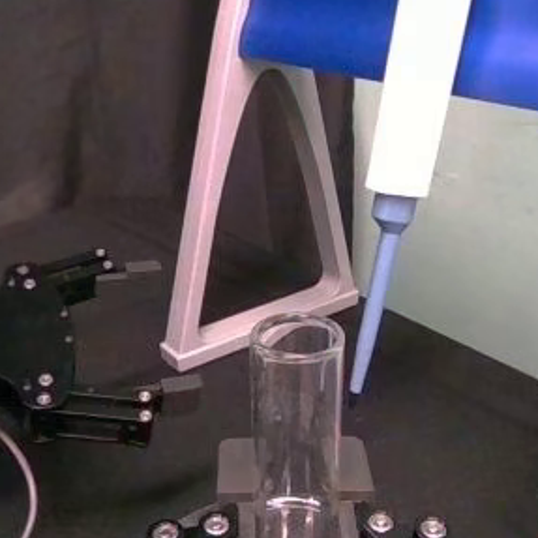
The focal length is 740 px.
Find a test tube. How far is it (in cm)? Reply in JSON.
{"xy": [287, 338], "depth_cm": 14.4}
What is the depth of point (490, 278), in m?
0.88
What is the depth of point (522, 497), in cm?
39.2
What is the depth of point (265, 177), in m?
0.96
